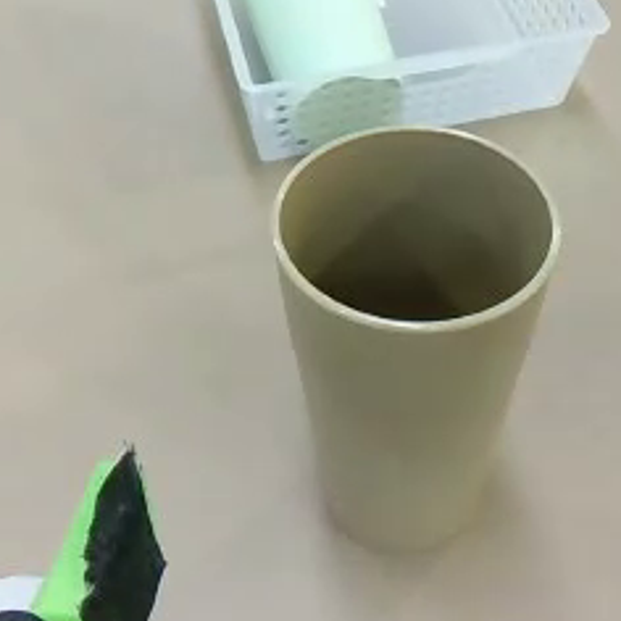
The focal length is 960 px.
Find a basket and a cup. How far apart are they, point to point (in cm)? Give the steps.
Basket: at (490, 14), depth ≈ 64.3 cm
Cup: at (414, 238), depth ≈ 34.4 cm
Gap across the image ≈ 15.0 cm
Depth gap = 64.3 - 34.4 = 29.9 cm
Distance = sqrt(gap across the image^2 + depth gap^2) = sqrt(15.0^2 + 29.9^2) = 33.5 cm
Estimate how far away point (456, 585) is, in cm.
35.7
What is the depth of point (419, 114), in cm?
54.1
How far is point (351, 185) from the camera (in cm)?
32.2
